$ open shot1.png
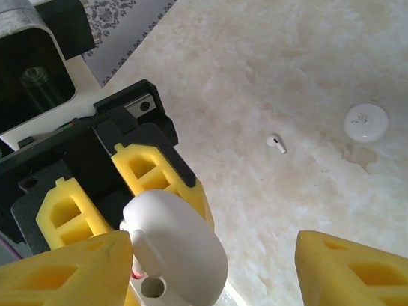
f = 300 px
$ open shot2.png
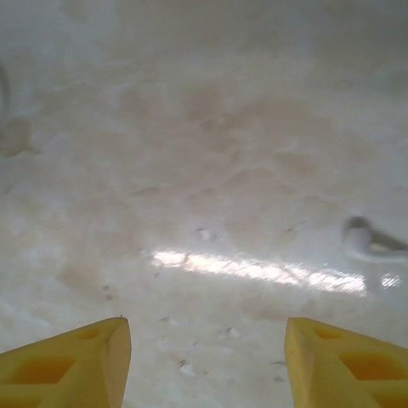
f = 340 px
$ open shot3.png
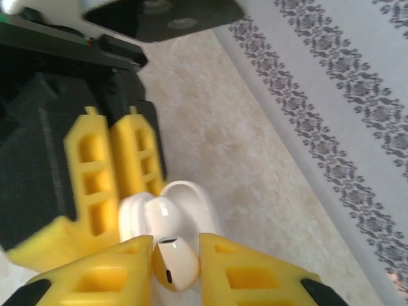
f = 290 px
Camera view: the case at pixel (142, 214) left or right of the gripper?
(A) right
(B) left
(B) left
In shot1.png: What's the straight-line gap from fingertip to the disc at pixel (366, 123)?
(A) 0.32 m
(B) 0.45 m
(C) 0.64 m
(A) 0.32 m
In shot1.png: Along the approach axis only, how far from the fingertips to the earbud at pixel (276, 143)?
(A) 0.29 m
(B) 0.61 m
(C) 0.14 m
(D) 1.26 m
(A) 0.29 m
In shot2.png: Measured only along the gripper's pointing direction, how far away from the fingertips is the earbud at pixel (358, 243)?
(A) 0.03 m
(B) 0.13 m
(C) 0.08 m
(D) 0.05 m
(C) 0.08 m
